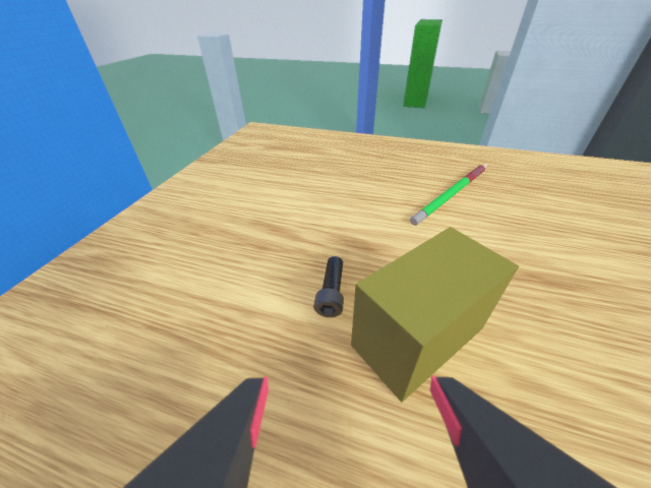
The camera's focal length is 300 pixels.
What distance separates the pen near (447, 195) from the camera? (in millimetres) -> 284
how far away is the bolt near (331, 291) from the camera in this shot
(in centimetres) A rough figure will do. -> 18
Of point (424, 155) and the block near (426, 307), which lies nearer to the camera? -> block near (426, 307)
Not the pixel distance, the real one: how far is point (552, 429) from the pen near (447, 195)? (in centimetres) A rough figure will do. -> 20
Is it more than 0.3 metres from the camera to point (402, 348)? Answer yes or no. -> No
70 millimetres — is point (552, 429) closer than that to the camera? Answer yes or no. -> No
